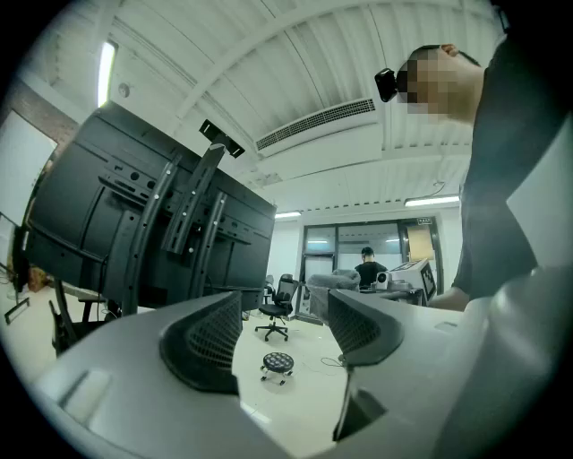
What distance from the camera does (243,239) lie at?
62.6 centimetres

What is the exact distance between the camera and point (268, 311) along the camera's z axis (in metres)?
2.133

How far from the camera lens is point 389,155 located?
4.884ft

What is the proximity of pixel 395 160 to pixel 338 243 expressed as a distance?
100.08 inches

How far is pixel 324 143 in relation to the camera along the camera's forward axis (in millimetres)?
1374

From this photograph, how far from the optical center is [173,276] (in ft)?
1.325

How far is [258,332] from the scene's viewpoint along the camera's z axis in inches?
85.66

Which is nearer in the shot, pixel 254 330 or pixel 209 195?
pixel 209 195

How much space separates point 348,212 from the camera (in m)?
3.285

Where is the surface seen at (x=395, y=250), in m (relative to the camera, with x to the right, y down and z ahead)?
(2.707, 0.578, 2.813)

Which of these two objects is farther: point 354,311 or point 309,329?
point 309,329

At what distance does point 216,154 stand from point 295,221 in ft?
12.784

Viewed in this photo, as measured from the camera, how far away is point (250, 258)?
752mm

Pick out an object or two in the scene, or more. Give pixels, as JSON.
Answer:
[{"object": "stand", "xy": [148, 228]}]

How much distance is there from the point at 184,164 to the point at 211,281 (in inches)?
21.68

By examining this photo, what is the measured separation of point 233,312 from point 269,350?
2.381 m

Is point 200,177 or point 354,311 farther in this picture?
point 200,177

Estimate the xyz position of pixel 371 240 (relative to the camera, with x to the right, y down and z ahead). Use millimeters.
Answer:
(2232, 352, 3221)
